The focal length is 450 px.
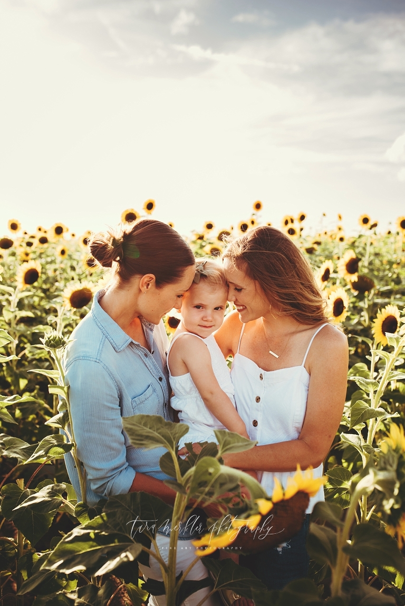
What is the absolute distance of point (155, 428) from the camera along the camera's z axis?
0.94 meters

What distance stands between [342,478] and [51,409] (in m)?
2.38

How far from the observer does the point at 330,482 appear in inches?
85.9

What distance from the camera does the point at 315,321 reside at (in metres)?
2.34

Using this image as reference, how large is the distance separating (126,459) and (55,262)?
23.8 ft

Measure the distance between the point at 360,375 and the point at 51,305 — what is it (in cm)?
389

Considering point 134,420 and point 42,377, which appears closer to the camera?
point 134,420

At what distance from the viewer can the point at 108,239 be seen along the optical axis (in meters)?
2.23

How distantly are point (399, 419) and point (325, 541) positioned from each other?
2.67m

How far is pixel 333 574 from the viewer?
826 millimetres

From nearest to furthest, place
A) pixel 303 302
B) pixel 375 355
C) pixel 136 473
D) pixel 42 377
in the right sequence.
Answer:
pixel 136 473, pixel 303 302, pixel 375 355, pixel 42 377

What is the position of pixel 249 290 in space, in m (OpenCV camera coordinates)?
(0.25, -0.07, 2.35)

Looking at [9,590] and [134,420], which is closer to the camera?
[134,420]

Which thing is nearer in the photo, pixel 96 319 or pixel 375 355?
pixel 96 319

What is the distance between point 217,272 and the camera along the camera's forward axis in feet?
7.95

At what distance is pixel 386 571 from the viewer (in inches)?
65.1

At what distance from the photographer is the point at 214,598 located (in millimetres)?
1981

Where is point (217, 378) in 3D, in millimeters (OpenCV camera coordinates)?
(80, 416, 2453)

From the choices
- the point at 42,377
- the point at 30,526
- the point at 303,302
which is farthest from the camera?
the point at 42,377

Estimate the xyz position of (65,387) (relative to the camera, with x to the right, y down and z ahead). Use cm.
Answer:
(-55, 34, 180)

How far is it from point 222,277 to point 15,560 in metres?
1.77

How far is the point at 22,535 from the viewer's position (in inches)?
82.4

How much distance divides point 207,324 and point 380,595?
174 centimetres
